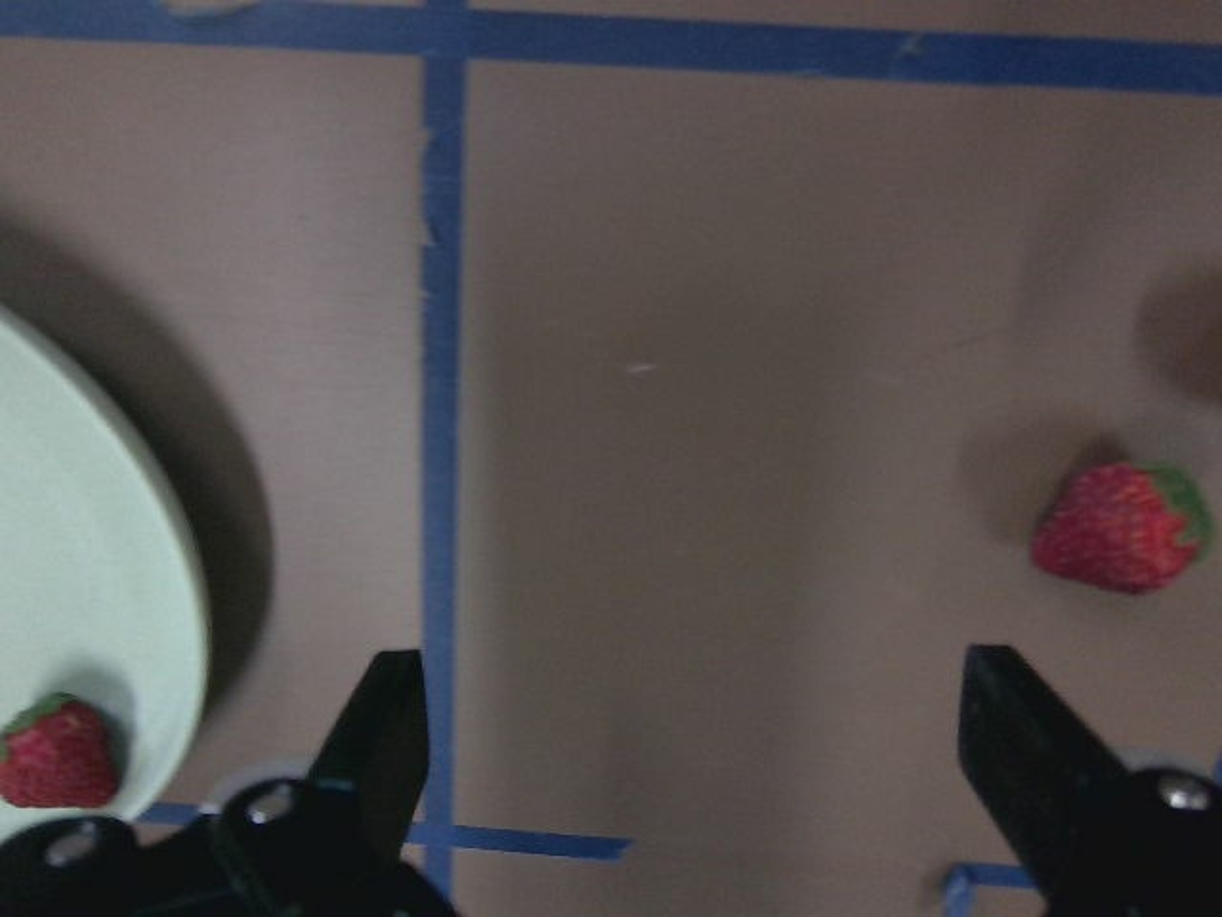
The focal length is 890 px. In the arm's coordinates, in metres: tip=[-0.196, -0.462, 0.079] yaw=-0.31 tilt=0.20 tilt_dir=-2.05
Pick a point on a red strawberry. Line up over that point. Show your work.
Red strawberry: pixel (58, 763)
Where the gripper would land: (686, 485)
Error right in the picture ≈ -0.172 m
Error up in the picture ≈ -0.072 m
Picture right, in the arm's axes = (cos(yaw), sin(yaw)) = (cos(-0.31), sin(-0.31)) = (0.952, -0.305)
Picture up, in the arm's axes = (-sin(yaw), cos(yaw)) = (0.305, 0.952)
Move = error right * picture right + error up * picture up = -0.172 * (0.952, -0.305) + (-0.072) * (0.305, 0.952) = (-0.186, -0.016) m
Goal = tip + move = (-0.196, -0.462) + (-0.186, -0.016) = (-0.382, -0.478) m
Length of the move = sqrt((-0.186)^2 + (-0.016)^2) = 0.187 m
Lined up already (within 0.02 m)? 0.187 >= 0.02, so no
